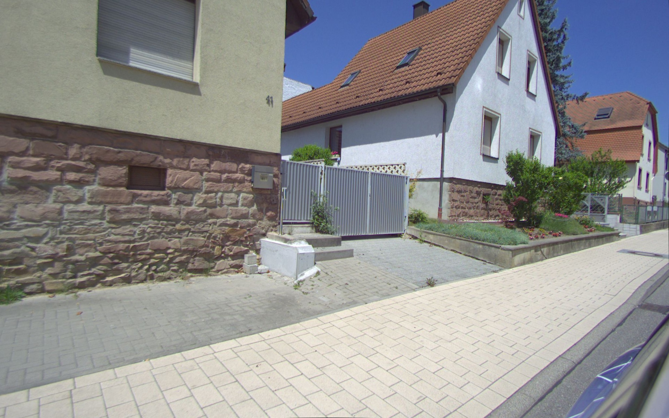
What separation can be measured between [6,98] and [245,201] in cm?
316

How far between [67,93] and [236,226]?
9.24ft

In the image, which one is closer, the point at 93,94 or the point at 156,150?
the point at 93,94

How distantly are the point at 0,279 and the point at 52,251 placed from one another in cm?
55

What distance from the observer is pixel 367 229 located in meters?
7.98

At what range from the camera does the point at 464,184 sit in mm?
10520

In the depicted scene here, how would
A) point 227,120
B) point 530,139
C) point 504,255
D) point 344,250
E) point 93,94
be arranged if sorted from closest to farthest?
point 93,94
point 227,120
point 344,250
point 504,255
point 530,139

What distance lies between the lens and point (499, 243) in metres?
7.22

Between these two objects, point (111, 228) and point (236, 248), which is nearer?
point (111, 228)

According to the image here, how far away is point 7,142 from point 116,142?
1.07 meters

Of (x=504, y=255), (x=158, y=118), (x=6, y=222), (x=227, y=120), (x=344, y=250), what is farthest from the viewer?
(x=504, y=255)

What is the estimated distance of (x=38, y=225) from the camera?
4.18m

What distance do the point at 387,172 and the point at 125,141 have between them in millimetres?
5583

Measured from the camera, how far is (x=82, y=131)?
14.4ft

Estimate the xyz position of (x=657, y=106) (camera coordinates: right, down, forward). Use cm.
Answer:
(2867, -833, 3029)

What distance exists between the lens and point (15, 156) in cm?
402

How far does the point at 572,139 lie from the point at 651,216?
947 centimetres

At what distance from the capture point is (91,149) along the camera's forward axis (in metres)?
4.46

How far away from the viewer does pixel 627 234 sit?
13597mm

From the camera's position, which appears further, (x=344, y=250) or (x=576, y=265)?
(x=576, y=265)

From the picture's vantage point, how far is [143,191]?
4.88 meters

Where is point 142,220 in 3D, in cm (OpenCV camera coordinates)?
(-265, 21, 489)

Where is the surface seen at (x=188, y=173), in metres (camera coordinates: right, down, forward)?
(-2.15, -0.46, 5.24)
